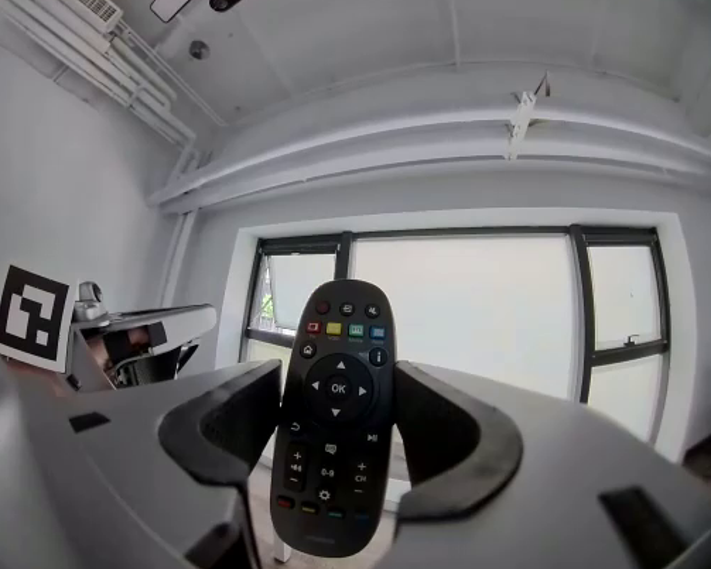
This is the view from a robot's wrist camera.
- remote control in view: Yes.
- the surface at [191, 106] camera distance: 1.53 m.
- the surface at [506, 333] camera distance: 1.22 m.
